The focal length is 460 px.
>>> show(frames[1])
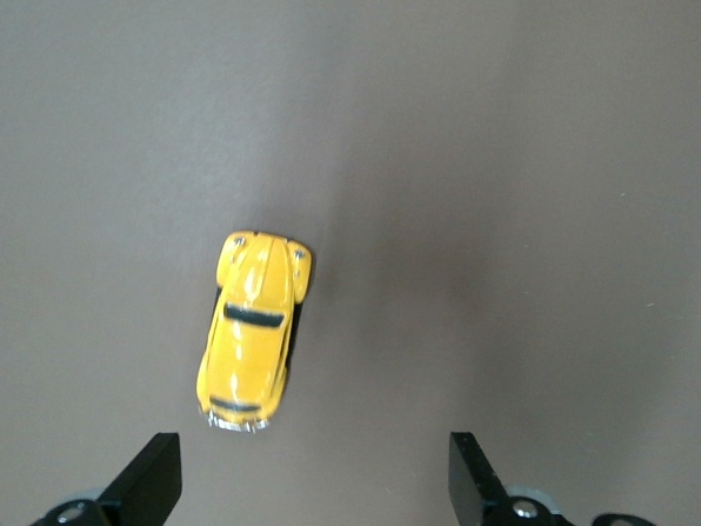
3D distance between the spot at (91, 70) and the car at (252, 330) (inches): 6
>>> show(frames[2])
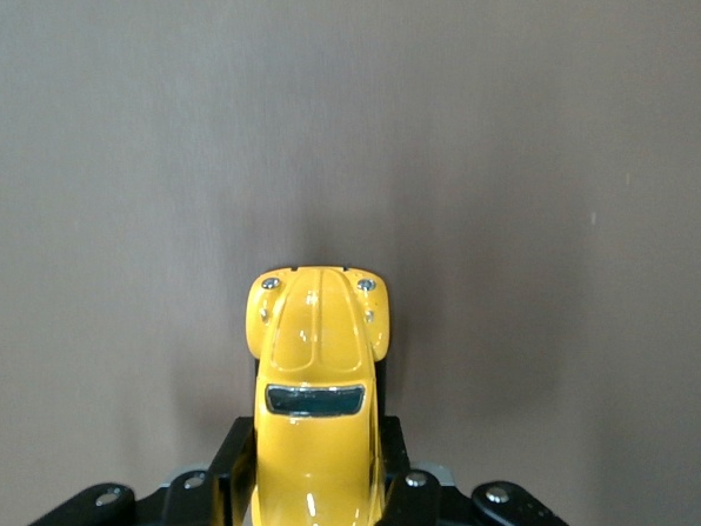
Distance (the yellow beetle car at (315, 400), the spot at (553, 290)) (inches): 4
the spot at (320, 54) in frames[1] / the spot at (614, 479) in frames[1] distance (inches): 13
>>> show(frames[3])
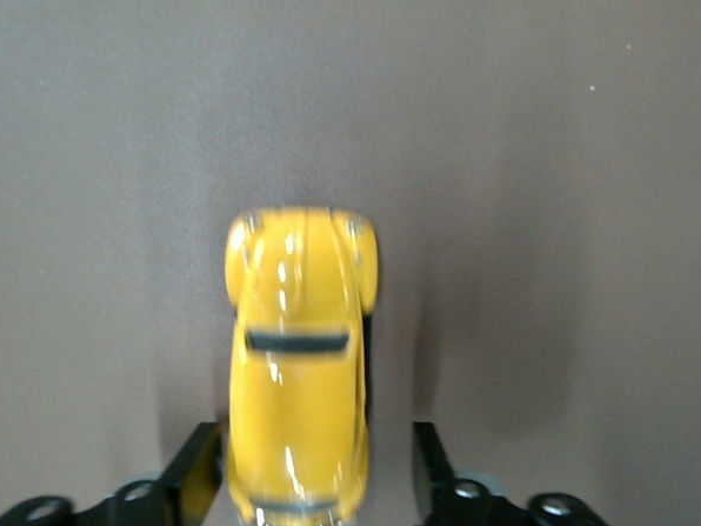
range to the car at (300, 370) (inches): 5
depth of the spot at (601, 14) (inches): 6
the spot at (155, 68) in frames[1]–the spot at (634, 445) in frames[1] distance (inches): 15
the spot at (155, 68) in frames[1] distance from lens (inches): 9
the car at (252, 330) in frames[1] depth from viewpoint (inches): 9
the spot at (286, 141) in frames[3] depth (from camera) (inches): 6
